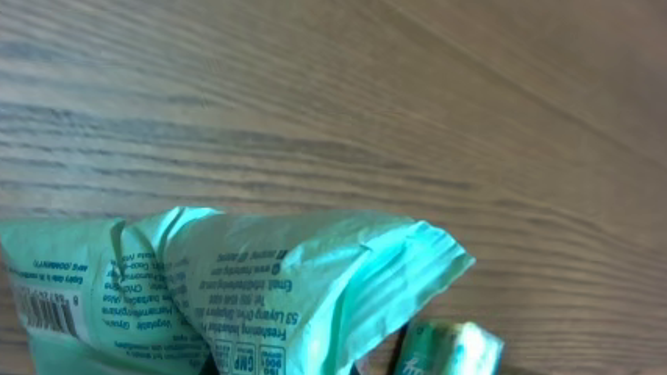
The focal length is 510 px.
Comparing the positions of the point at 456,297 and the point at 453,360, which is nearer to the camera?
the point at 453,360

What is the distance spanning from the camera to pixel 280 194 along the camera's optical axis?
10.32 inches

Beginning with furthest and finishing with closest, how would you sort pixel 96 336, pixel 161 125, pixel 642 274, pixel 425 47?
pixel 642 274 → pixel 425 47 → pixel 161 125 → pixel 96 336

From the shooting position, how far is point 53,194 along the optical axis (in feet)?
0.650

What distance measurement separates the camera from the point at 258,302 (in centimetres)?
7.1

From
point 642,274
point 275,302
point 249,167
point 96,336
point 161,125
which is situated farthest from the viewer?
point 642,274

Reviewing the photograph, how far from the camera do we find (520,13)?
402mm

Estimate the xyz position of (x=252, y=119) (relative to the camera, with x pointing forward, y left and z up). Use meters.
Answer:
(0.256, 0.042, 0.034)

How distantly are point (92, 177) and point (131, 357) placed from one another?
0.135 meters

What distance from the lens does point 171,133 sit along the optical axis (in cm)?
23.0

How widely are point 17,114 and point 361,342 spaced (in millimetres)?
183

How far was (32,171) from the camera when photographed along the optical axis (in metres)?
0.194

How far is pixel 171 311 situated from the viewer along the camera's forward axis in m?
0.093

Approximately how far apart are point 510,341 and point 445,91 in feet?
0.592

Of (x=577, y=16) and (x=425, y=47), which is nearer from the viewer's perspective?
(x=425, y=47)

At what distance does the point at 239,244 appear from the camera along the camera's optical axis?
8.1cm

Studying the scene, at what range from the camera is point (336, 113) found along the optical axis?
0.288 m

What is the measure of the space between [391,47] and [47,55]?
0.195 meters

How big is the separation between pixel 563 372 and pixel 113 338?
1.288ft

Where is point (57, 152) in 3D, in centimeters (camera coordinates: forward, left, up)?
(20.0, 11.4, 1.4)

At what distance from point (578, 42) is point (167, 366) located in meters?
0.457

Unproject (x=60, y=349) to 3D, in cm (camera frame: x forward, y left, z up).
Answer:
(10.0, 5.6, -3.3)

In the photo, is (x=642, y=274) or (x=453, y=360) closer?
(x=453, y=360)
